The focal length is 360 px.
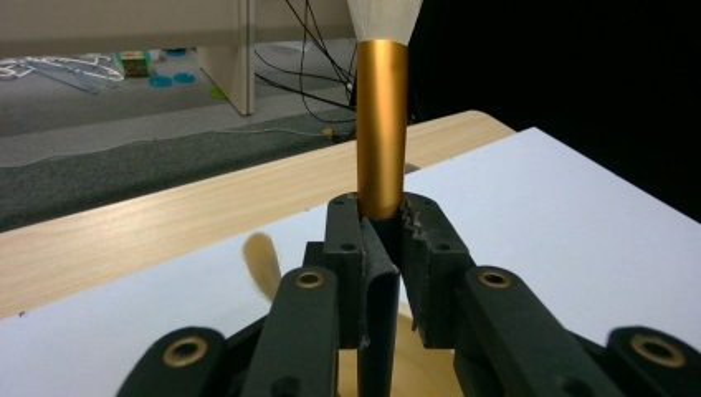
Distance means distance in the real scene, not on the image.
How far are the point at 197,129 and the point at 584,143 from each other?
130.0 cm

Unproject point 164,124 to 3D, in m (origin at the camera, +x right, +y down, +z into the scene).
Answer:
(-0.727, -0.288, 1.406)

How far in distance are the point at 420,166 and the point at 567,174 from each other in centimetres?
18.5

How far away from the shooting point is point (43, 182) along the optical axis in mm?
1087

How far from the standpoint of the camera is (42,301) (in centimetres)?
23.5

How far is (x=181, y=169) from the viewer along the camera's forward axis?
1236 mm

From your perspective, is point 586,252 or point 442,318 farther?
point 586,252

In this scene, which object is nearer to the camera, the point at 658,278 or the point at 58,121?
the point at 658,278

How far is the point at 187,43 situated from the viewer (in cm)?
123.6

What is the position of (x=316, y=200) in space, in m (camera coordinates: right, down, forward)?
(-0.032, 0.003, 0.359)

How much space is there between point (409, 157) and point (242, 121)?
123.4 centimetres

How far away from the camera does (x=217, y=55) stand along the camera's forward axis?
1.559 meters

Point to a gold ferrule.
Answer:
[381, 124]

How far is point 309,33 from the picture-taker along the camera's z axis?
1376 mm

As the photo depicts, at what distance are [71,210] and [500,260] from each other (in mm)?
1186

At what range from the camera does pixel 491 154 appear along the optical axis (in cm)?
44.5

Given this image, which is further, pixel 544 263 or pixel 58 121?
pixel 58 121

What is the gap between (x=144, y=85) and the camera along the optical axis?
1.585 m
